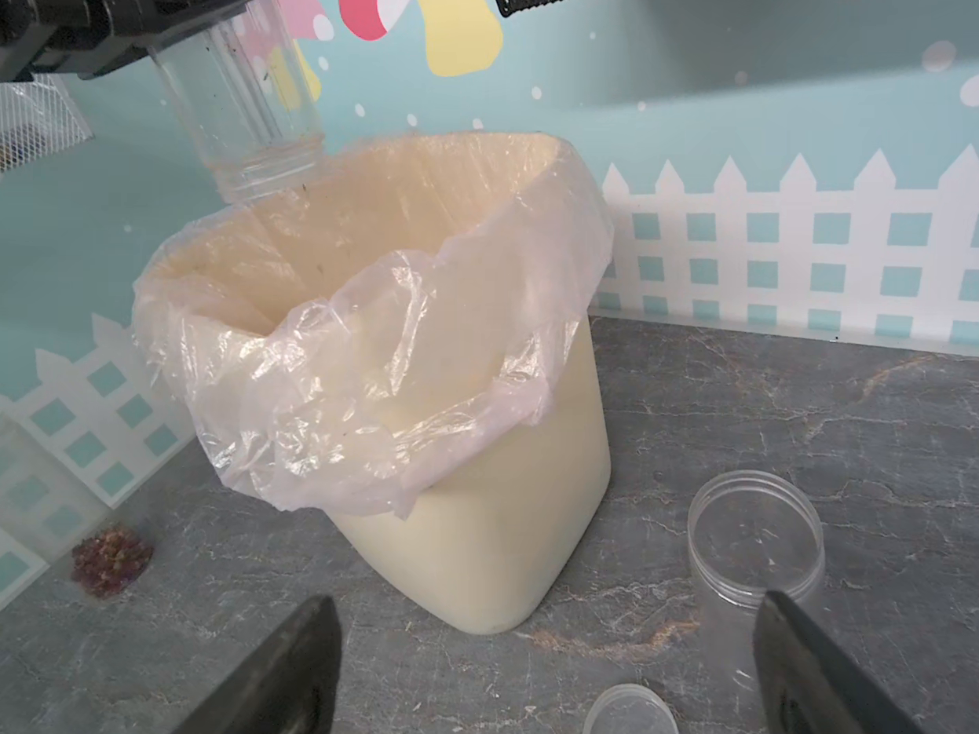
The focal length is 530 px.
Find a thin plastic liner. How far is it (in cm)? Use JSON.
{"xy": [353, 319], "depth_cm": 19.2}
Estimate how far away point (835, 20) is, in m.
0.414
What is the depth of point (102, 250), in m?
0.617
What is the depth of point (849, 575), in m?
0.347
